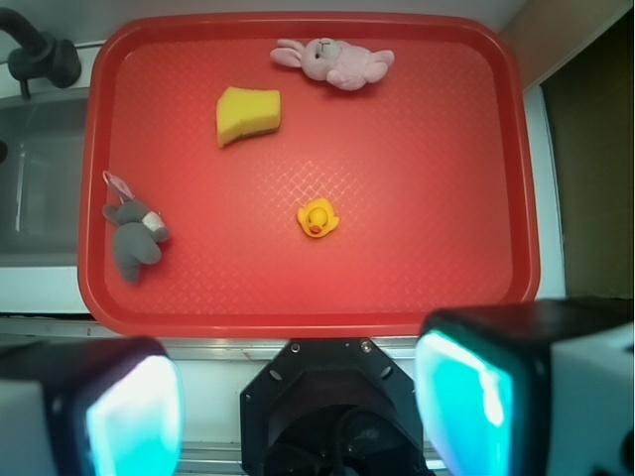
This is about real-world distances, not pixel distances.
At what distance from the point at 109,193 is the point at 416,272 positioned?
31.1 cm

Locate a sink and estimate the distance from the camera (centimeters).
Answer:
(40, 178), 33.1 centimeters

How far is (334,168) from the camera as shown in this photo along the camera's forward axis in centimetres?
32.3

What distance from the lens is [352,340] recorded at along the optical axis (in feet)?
0.95

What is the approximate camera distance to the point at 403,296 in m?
0.31

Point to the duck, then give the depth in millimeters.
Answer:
(318, 218), 308 millimeters

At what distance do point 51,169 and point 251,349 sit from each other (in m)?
0.29

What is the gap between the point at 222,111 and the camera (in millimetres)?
309

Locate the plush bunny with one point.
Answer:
[336, 61]

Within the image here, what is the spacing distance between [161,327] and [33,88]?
0.31 m

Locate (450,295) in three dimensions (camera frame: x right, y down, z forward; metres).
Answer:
(0.144, 0.050, 0.312)

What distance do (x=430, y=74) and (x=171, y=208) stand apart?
0.982ft

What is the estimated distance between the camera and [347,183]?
0.32m

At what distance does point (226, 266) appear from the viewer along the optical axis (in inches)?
12.36

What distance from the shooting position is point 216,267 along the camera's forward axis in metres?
0.31

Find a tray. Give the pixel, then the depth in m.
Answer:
[308, 307], 0.311 m

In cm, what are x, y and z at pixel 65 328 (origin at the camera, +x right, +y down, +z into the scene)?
(-24.3, 8.9, 32.1)

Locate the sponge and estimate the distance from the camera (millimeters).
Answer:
(249,114), 309 millimeters

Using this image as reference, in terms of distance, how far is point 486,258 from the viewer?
0.32 metres

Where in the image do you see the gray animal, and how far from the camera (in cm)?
(135, 236), 28.5 cm
